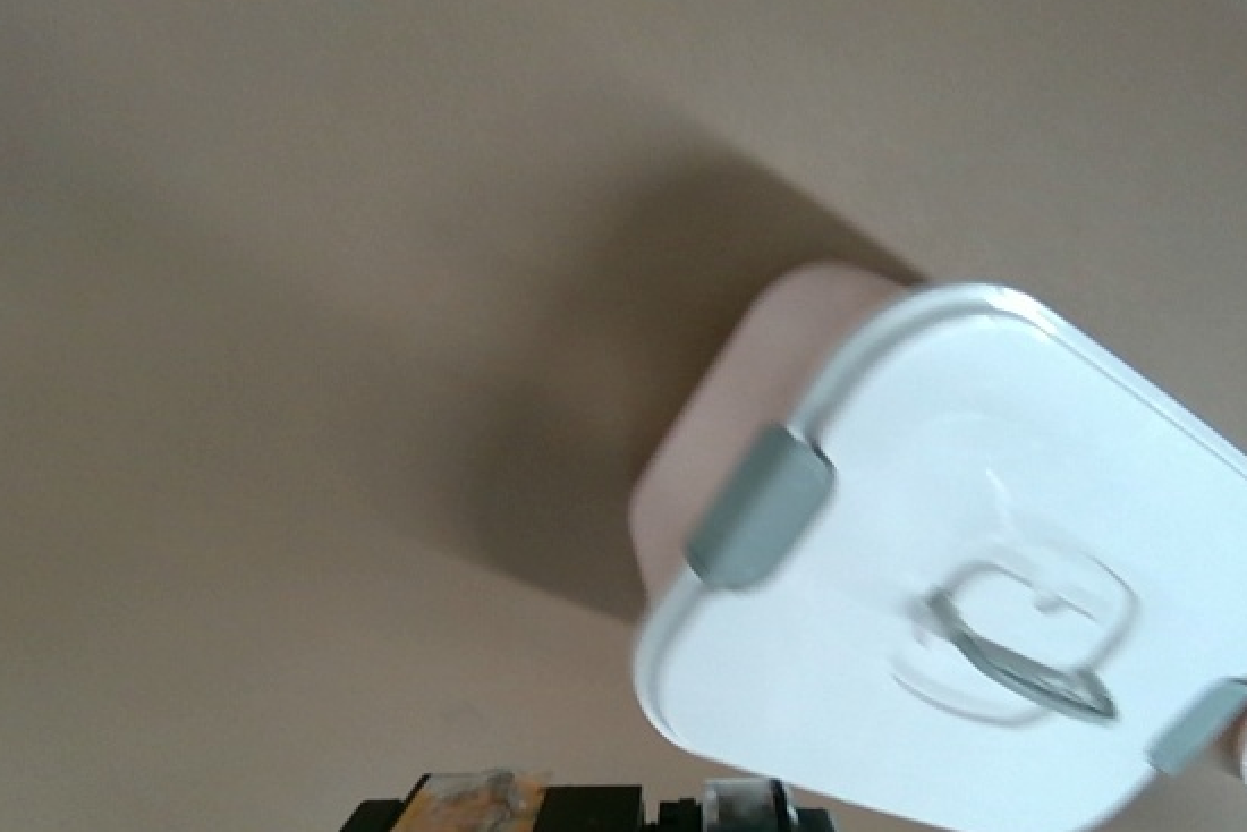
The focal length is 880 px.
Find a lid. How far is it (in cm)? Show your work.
Pixel: (971, 583)
Endpoints: (829, 795), (1149, 383)
Size in pixels = √((1149 − 829)² + (795 − 383)²) = 522 px
Actual size ≈ 23.6 cm
Depth = focal length × actual size ÷ size in pixels = 880 × 23.6 ÷ 522 = 39.8 cm
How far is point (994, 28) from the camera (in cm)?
41.0
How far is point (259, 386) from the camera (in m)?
0.419
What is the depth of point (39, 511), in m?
0.424
